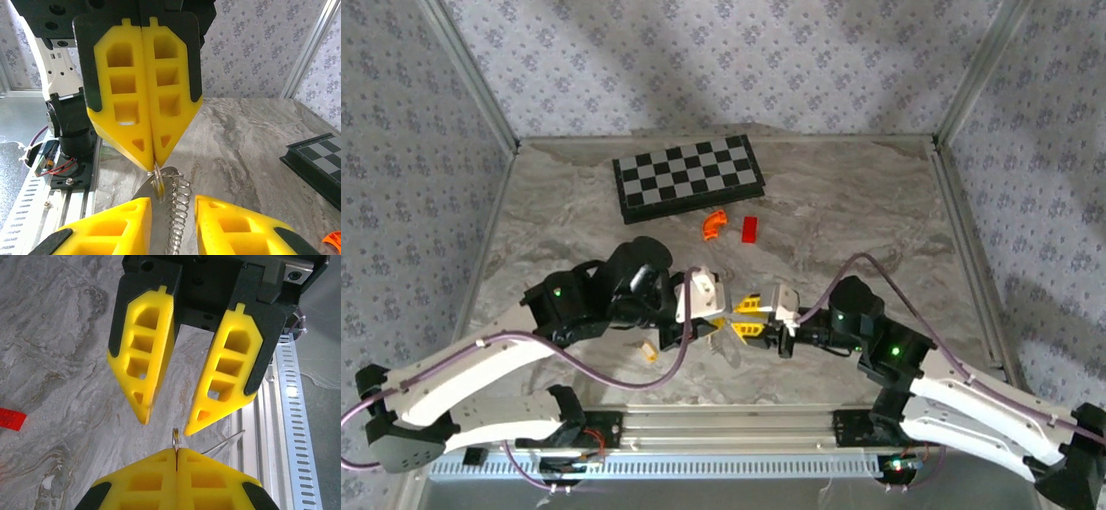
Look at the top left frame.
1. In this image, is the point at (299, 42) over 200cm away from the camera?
no
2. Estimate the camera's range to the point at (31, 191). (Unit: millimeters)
It's 372mm away.
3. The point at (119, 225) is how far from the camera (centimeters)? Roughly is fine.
Close to 7cm.
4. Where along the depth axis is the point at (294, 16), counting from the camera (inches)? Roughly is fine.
Estimated at 27in.
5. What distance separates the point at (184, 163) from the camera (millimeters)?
It's roughly 468mm from the lens.
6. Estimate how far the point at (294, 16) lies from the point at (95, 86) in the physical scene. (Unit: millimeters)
About 831mm apart.
